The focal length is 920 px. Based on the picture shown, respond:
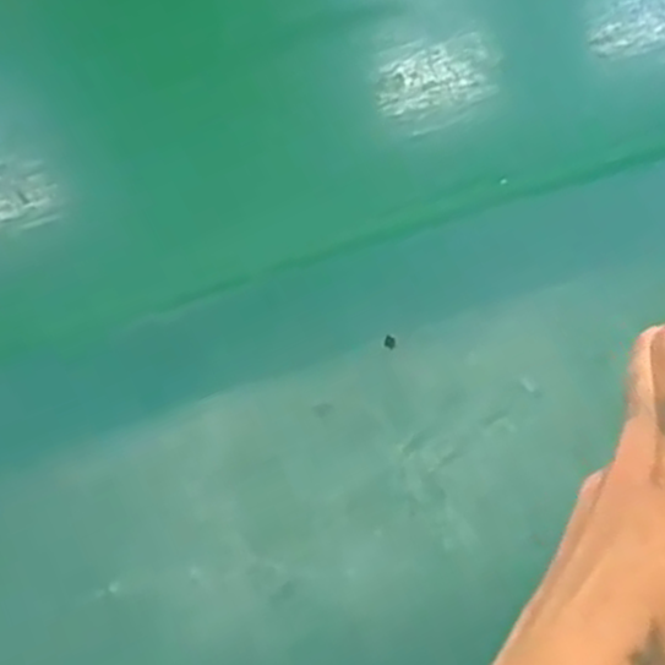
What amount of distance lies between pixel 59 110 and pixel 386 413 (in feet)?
1.401

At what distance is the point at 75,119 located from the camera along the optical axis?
2.294 feet

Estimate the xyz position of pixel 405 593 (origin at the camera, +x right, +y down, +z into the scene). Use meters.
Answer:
(0.028, 0.095, 0.349)

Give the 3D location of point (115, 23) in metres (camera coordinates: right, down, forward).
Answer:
(-0.163, -0.232, 0.691)

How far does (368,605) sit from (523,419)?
94mm

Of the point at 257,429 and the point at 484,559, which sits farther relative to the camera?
the point at 257,429

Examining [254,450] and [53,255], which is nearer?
[254,450]

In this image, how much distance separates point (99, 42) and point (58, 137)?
0.078 m

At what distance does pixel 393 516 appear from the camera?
0.363 meters

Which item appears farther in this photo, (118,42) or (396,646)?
(118,42)

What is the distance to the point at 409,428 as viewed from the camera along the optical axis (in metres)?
0.379

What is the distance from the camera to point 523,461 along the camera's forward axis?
36.7 centimetres

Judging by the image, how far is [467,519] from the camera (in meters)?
0.358

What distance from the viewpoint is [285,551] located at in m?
0.362

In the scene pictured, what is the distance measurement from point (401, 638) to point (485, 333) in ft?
0.420

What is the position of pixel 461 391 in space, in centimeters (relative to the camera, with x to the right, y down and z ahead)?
(5.4, 2.4, 38.4)

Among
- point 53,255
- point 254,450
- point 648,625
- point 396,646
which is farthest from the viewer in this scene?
point 53,255

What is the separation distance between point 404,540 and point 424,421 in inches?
1.90

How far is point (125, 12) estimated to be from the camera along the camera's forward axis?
0.691 metres

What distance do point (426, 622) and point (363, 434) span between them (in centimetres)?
7.7

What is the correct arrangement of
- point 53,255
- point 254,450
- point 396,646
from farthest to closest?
point 53,255, point 254,450, point 396,646

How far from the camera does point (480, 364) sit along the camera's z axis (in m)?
0.389

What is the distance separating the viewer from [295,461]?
0.380 m
